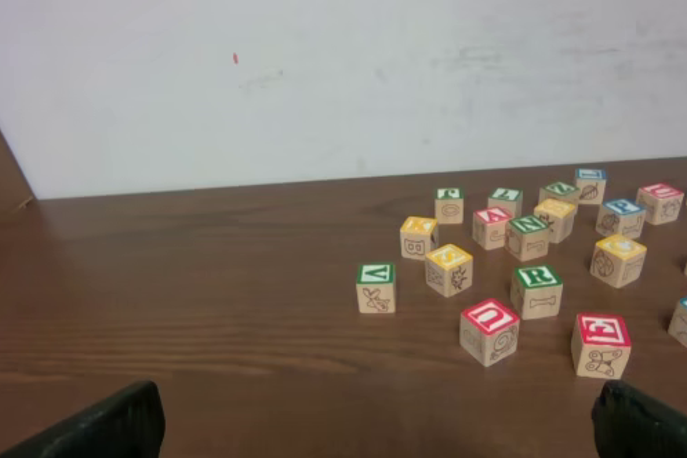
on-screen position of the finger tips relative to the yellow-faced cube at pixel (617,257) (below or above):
below
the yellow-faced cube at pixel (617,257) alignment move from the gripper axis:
19.7 cm to the right; 9.4 cm down
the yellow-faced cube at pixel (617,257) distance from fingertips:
33.4 cm
